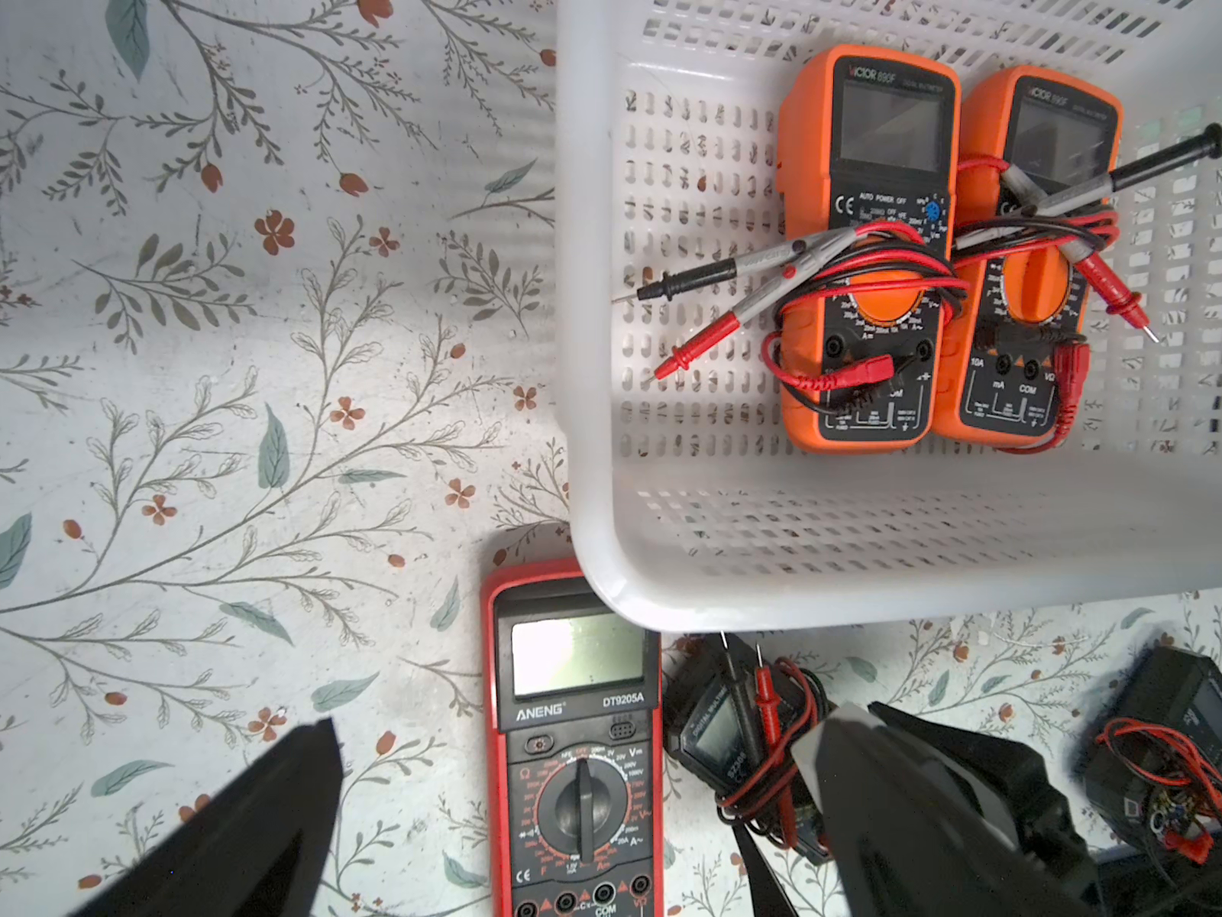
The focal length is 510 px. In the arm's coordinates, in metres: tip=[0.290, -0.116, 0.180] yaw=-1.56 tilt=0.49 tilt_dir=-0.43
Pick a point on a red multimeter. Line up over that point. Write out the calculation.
Red multimeter: pixel (573, 755)
Going straight down, the gripper lands at: (497, 555)
Error right in the picture ≈ 0.033 m
Error up in the picture ≈ -0.085 m
Picture right, in the arm's axes = (cos(yaw), sin(yaw)) = (cos(-1.56), sin(-1.56)) = (0.011, -1.000)
Picture up, in the arm's axes = (-sin(yaw), cos(yaw)) = (1.000, 0.011)
Move = error right × picture right + error up × picture up = 0.033 × (0.011, -1.000) + (-0.085) × (1.000, 0.011) = (-0.085, -0.034) m
New position = tip + move = (0.290, -0.116) + (-0.085, -0.034) = (0.205, -0.150) m
Length of the move = √((-0.085)² + (-0.034)²) = 0.092 m
Already lined up (within 0.02 m)? 0.092 ≥ 0.02, so no
